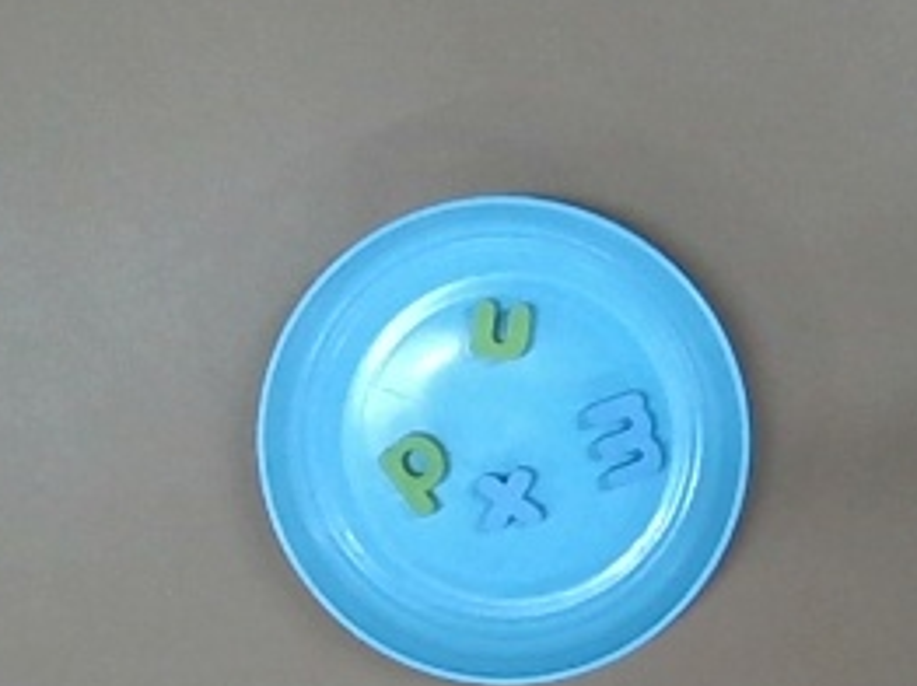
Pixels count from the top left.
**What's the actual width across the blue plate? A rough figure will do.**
Best guess: 20 cm.

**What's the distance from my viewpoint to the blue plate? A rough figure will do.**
That's 57 cm.

